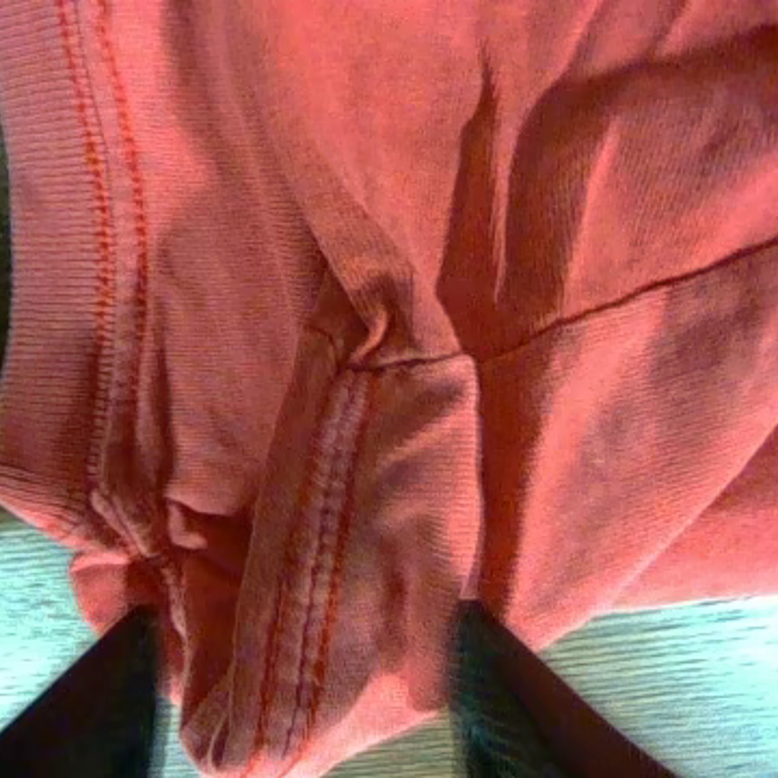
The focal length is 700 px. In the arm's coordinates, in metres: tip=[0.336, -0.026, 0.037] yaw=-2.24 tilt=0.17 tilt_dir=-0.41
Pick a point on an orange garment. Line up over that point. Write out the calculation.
Orange garment: pixel (511, 277)
Where the gripper would land: (312, 567)
Error right in the image ≈ 0.033 m
Error up in the image ≈ 0.044 m
Image right, in the arm's axes = (cos(yaw), sin(yaw)) = (cos(-2.24), sin(-2.24)) = (-0.620, -0.784)
Image up, in the arm's axes = (-sin(yaw), cos(yaw)) = (0.784, -0.620)
Move = error right · image right + error up · image up = 0.033 · (-0.620, -0.784) + 0.044 · (0.784, -0.620) = (0.014, -0.053) m
Goal = tip + move = (0.336, -0.026) + (0.014, -0.053) = (0.350, -0.079) m
Distance to move = √(0.014² + (-0.053)²) = 0.055 m
Lined up already (within 0.02 m)? 0.055 ≥ 0.02, so no
